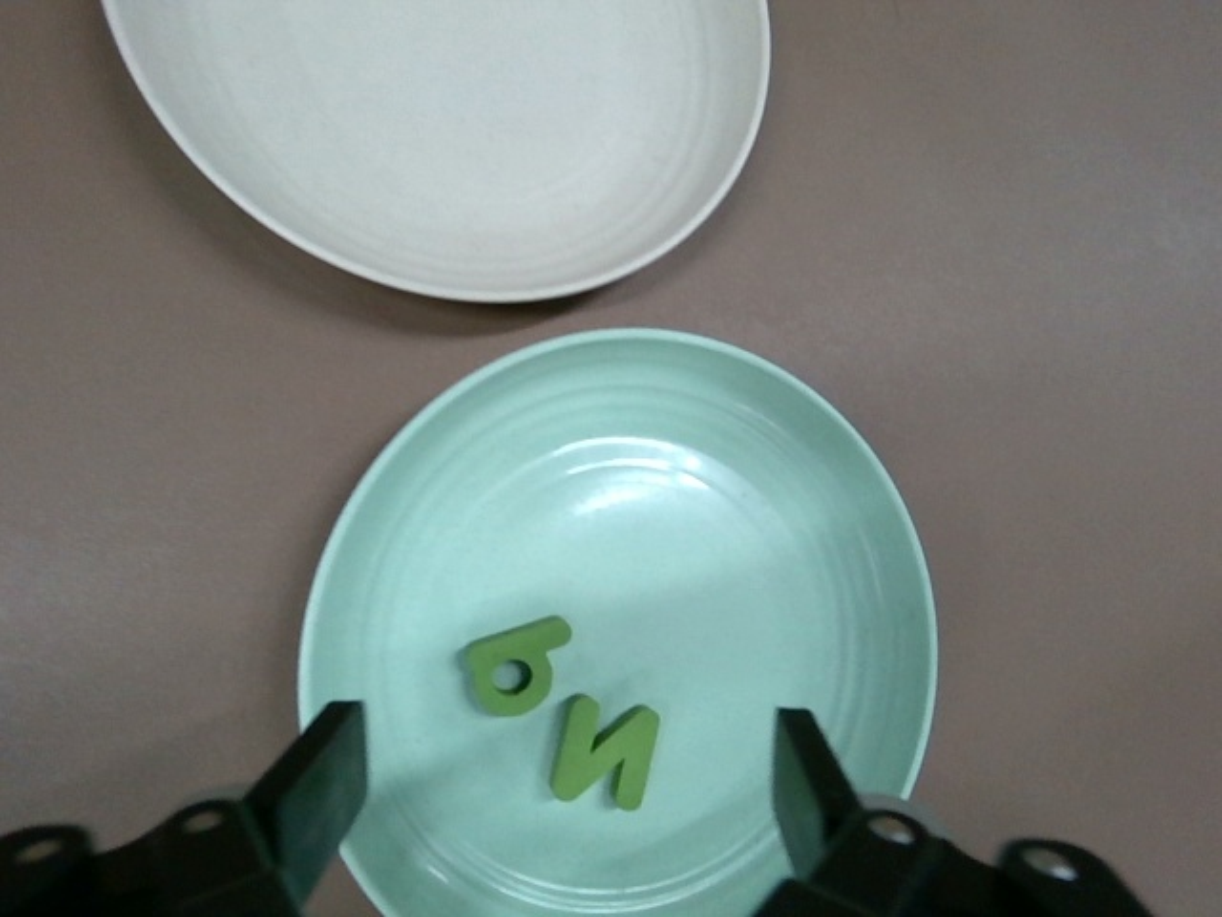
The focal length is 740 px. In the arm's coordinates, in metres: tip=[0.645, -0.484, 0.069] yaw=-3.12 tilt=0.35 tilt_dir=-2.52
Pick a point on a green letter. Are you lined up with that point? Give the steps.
Green letter: at (587, 753)
Going straight down, the gripper lands at: (525, 695)
Error right in the image ≈ 0.019 m
Error up in the image ≈ -0.018 m
Image right, in the arm's axes = (cos(yaw), sin(yaw)) = (cos(-3.12), sin(-3.12)) = (-1.000, -0.022)
Image up, in the arm's axes = (-sin(yaw), cos(yaw)) = (0.022, -1.000)
Move = error right * image right + error up * image up = 0.019 * (-1.000, -0.022) + (-0.018) * (0.022, -1.000) = (-0.019, 0.018) m
Goal = tip + move = (0.645, -0.484) + (-0.019, 0.018) = (0.626, -0.466) m
Length of the move = sqrt((-0.019)^2 + 0.018^2) = 0.026 m
Lined up (within 0.02 m)? 0.026 >= 0.02, so no
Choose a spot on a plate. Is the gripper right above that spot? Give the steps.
Plate: at (493, 151)
Going straight down, the gripper lands at: (525, 695)
Error right in the image ≈ -0.009 m
Error up in the image ≈ 0.173 m
Image right, in the arm's axes = (cos(yaw), sin(yaw)) = (cos(-3.12), sin(-3.12)) = (-1.000, -0.022)
Image up, in the arm's axes = (-sin(yaw), cos(yaw)) = (0.022, -1.000)
Move = error right * image right + error up * image up = -0.009 * (-1.000, -0.022) + 0.173 * (0.022, -1.000) = (0.013, -0.173) m
Goal = tip + move = (0.645, -0.484) + (0.013, -0.173) = (0.658, -0.657) m
Length of the move = sqrt(0.013^2 + (-0.173)^2) = 0.173 m
Lined up (within 0.02 m)? 0.173 >= 0.02, so no
